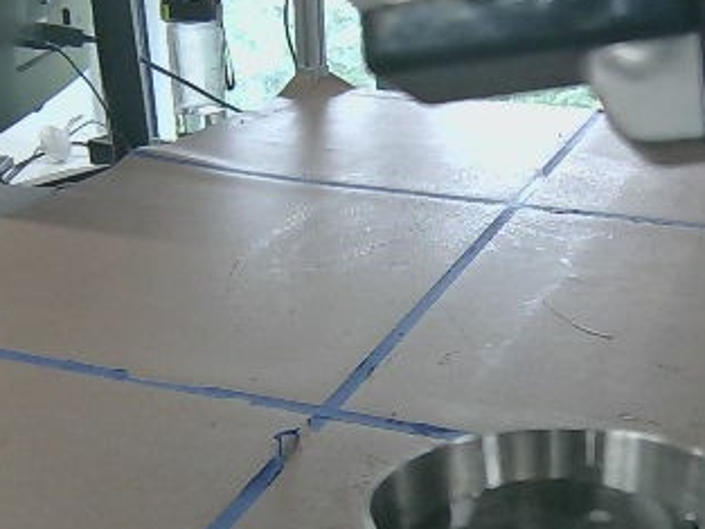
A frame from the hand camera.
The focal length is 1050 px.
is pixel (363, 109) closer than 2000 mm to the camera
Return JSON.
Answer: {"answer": true}
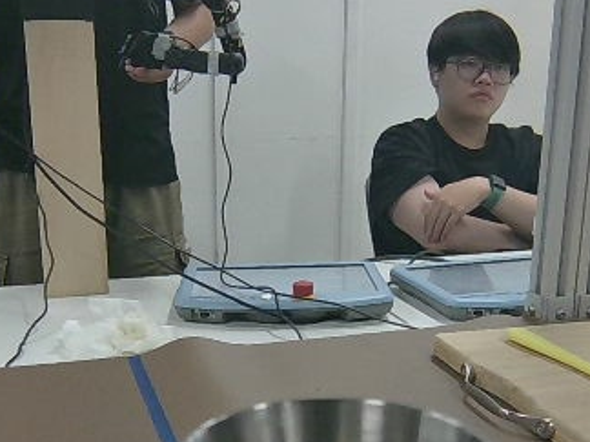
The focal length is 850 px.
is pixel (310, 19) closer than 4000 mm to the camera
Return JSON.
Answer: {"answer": true}
